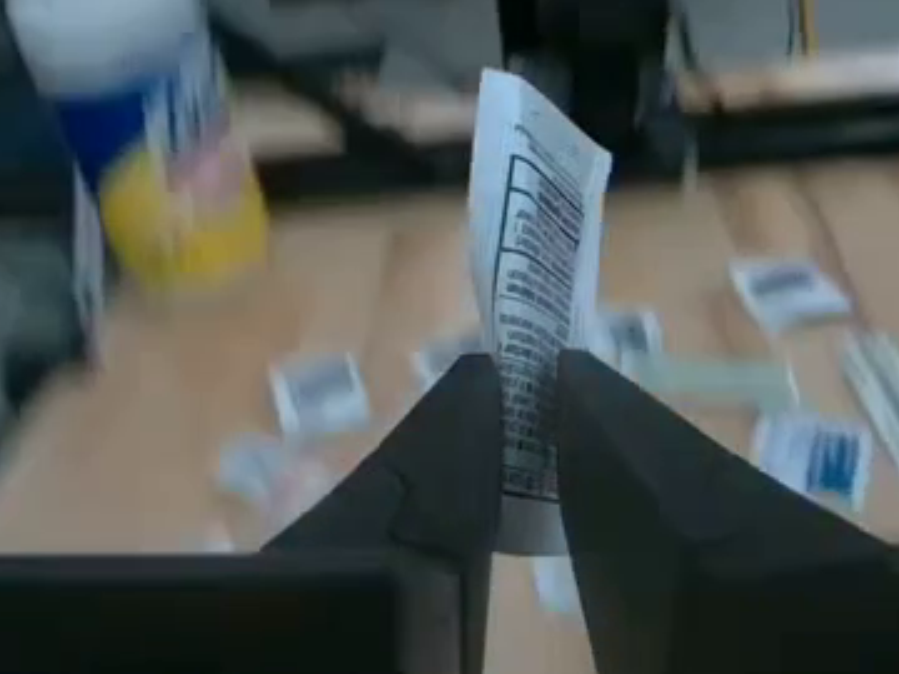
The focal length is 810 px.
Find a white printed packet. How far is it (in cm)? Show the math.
Position in the image: (790, 293)
Endpoints: (743, 301), (827, 279)
Apparent size = √((827 − 743)² + (301 − 279)²) = 87 px
Physical size ≈ 5.3 cm
Distance = focal length × physical size ÷ apparent size = 810 × 5.3 ÷ 87 = 49.3 cm
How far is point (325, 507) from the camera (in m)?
0.064
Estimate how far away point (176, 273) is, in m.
0.532
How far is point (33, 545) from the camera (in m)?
0.400
